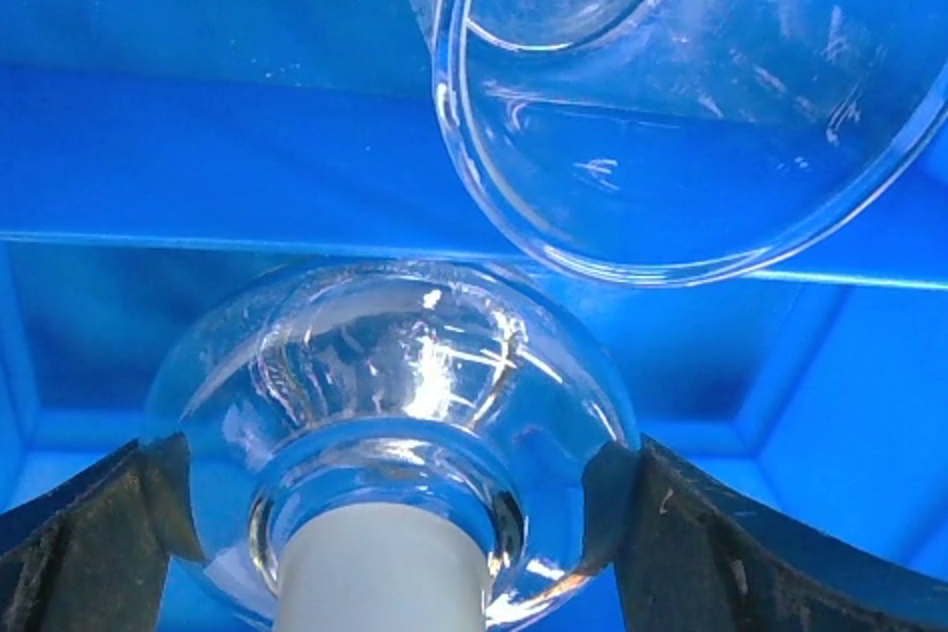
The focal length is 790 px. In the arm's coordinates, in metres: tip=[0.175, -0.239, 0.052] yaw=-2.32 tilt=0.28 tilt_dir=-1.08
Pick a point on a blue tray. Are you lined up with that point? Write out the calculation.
Blue tray: at (55, 145)
Going straight down, the gripper lands at: (380, 334)
Error right in the picture ≈ -0.049 m
Error up in the picture ≈ 0.060 m
Picture right, in the arm's axes = (cos(yaw), sin(yaw)) = (cos(-2.32), sin(-2.32)) = (-0.681, -0.732)
Picture up, in the arm's axes = (-sin(yaw), cos(yaw)) = (0.732, -0.681)
Move = error right · picture right + error up · picture up = -0.049 · (-0.681, -0.732) + 0.060 · (0.732, -0.681) = (0.077, -0.005) m
Target = tip + move = (0.175, -0.239) + (0.077, -0.005) = (0.252, -0.244) m
Distance to move = √(0.077² + (-0.005)²) = 0.077 m
Lined up (within 0.02 m)? 0.077 ≥ 0.02, so no
